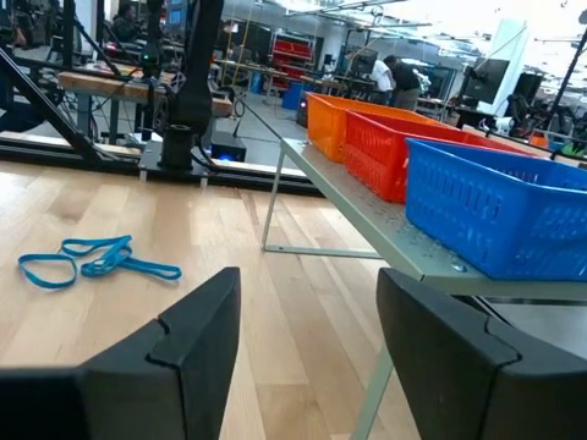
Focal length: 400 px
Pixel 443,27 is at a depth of 4.075 metres.
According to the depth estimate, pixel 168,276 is 0.434 metres from the camera.
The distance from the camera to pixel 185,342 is 0.065 metres.
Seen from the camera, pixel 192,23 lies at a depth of 0.623 metres.
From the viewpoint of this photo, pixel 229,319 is 0.089 metres away.
